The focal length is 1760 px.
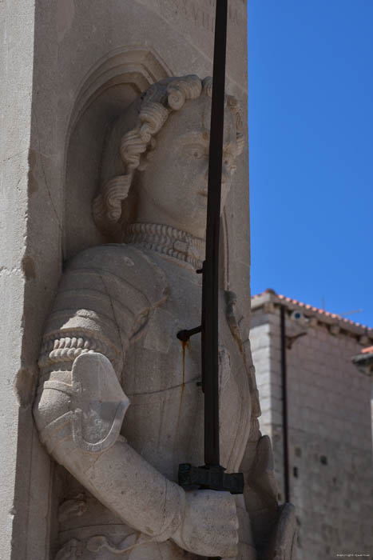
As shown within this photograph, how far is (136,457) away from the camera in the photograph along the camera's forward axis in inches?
287

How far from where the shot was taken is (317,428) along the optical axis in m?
35.2

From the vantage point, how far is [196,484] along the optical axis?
7420mm

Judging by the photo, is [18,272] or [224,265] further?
[224,265]

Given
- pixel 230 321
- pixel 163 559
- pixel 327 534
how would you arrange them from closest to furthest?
pixel 163 559
pixel 230 321
pixel 327 534

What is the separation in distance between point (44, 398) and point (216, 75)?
1.87 m

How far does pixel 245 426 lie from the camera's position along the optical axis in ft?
27.5

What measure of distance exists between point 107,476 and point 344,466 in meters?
28.6

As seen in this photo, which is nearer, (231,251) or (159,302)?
(159,302)

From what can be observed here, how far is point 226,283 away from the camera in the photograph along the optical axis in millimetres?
9612

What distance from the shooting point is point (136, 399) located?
7.70 metres

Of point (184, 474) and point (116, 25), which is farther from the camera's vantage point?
point (116, 25)

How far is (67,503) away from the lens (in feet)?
24.5

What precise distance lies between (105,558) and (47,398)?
2.29 feet

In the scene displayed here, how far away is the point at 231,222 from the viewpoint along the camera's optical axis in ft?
32.6

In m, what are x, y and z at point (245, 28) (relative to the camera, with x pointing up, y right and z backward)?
(1.54, 0.36, -10.75)

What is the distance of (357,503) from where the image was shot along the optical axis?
34870 mm

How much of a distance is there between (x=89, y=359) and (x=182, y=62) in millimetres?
2877

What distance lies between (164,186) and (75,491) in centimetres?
176

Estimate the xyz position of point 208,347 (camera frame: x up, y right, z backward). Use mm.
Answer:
(-296, 98, -7693)

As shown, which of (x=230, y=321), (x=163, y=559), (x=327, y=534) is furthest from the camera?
(x=327, y=534)

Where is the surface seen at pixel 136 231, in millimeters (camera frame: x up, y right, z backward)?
(236, -242, -8587)

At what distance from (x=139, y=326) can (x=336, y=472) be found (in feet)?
90.1
